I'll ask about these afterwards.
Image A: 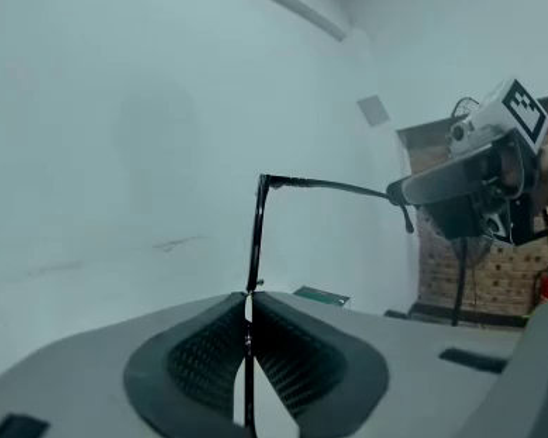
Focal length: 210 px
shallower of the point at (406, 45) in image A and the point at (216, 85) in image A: The point at (216, 85) in image A.
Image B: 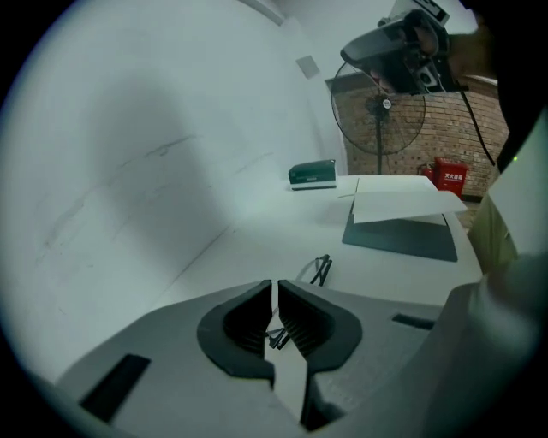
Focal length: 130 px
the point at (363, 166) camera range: 51.4 inches.
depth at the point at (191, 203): 11.9 inches.
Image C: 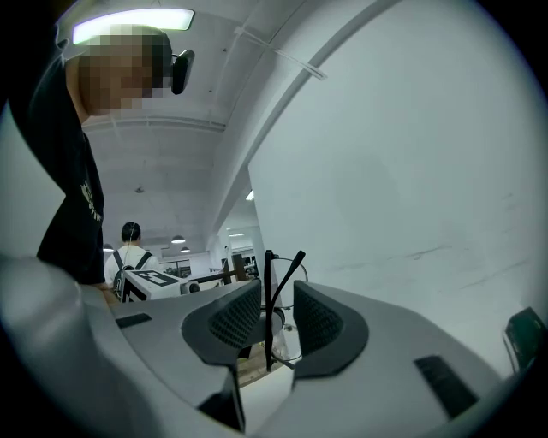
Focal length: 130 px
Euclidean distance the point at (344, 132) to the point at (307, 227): 19.7 inches.
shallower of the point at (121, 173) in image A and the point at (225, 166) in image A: The point at (121, 173) in image A.
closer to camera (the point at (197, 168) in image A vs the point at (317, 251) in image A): The point at (197, 168) in image A.
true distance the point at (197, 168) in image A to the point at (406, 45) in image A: 62.3 inches.
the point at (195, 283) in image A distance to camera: 22.2 inches.
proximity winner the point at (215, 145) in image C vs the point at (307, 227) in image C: The point at (307, 227) in image C.
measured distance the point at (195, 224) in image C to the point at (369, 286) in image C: 263.3 inches.
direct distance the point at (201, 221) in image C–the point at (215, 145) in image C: 160.9 inches.
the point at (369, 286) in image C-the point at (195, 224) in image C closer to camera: The point at (369, 286) in image C.
